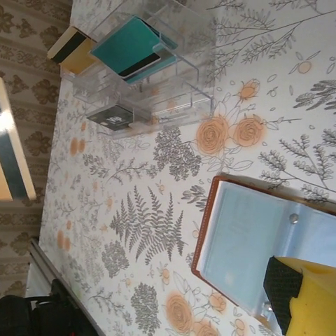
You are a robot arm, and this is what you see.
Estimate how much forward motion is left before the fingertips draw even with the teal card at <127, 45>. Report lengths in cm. Still 22.7 cm.
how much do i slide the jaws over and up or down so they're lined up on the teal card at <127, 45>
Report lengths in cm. Correction is 0.1 cm left and 6.7 cm up.
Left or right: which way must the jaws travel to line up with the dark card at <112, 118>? Easy: left.
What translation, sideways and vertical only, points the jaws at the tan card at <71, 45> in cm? Correction is 7.0 cm left and 6.6 cm up.
